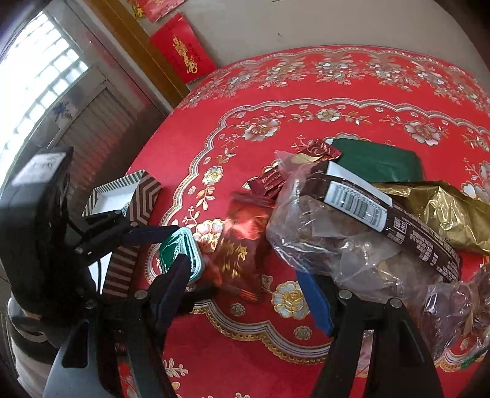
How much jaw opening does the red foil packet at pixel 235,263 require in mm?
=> Roughly 35 millimetres.
